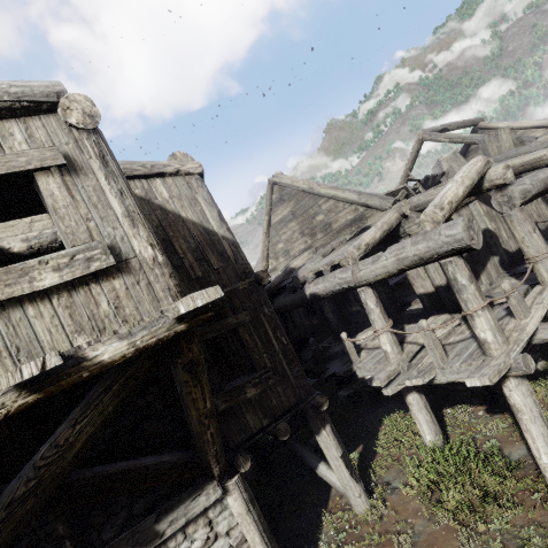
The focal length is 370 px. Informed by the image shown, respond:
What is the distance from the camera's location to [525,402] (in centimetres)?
572

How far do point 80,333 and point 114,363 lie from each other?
18.0 inches

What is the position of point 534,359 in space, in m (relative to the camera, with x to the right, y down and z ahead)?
(6.90, 2.25, 9.24)

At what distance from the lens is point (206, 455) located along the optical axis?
5.71 m

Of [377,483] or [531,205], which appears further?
[531,205]

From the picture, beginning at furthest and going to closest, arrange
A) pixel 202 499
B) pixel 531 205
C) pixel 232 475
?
pixel 531 205
pixel 232 475
pixel 202 499

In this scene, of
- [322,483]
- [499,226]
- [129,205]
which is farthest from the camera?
[499,226]

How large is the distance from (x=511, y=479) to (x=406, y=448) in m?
2.83

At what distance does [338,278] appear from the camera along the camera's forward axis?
28.8 ft

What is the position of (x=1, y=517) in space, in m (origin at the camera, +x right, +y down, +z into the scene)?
(-2.81, 2.53, 3.99)

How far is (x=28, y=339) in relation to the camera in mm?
3708

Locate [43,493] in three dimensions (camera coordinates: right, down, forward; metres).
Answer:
(-2.47, 2.36, 4.10)

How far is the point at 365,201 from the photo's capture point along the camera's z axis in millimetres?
10155

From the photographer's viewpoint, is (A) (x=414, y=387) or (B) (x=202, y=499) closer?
(B) (x=202, y=499)

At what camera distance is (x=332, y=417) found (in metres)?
11.9

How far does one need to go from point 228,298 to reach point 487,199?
8.36m

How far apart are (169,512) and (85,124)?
5541 mm

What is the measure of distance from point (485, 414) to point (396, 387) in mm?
3251

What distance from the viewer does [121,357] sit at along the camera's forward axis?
3.92 metres

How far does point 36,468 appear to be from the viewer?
4.07 meters

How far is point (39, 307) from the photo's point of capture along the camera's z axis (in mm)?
3816

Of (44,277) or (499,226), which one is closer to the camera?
(44,277)

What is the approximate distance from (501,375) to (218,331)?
15.6 feet
